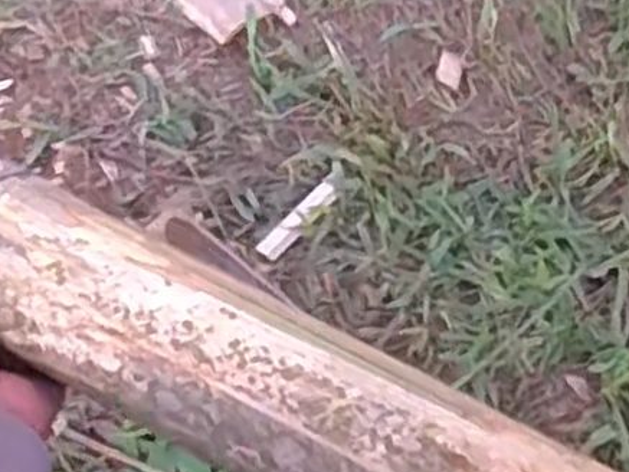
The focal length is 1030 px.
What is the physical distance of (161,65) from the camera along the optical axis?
865mm

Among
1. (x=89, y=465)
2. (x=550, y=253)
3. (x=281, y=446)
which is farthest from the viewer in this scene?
(x=550, y=253)

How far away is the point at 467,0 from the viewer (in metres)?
0.90

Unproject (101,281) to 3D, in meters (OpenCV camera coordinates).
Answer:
(-0.097, 0.021, 0.485)

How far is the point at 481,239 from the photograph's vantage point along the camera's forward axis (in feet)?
2.52

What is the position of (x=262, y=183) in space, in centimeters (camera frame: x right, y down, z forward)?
(-3.9, -4.0, 80.3)

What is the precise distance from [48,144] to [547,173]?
0.39m

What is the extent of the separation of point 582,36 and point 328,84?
0.753 feet

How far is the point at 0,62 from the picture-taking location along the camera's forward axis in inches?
33.71

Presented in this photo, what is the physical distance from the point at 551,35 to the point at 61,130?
41.8 centimetres

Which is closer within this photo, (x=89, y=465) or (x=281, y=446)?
(x=281, y=446)

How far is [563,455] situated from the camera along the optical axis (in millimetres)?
440

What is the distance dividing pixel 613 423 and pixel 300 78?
373mm

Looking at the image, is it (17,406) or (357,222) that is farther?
(357,222)

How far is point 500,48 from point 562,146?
112 millimetres

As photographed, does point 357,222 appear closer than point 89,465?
No

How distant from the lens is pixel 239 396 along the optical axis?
1.492 ft

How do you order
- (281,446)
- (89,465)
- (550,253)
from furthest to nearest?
(550,253) > (89,465) > (281,446)

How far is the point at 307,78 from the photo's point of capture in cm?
84.7

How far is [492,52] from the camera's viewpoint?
873 millimetres

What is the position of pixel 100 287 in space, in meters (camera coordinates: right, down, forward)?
(-0.098, 0.024, 0.484)

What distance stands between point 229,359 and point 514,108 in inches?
18.33

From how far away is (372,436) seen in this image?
0.44m
